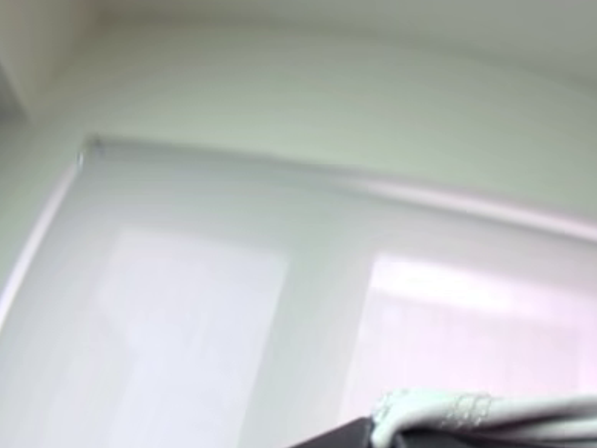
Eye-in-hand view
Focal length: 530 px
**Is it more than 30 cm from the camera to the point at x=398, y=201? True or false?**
True

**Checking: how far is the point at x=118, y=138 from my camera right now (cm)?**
94.7 cm

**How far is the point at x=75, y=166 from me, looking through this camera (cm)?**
92.5 cm

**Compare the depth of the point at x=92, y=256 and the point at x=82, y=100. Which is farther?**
The point at x=82, y=100

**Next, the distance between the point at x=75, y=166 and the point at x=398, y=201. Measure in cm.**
58.5 cm

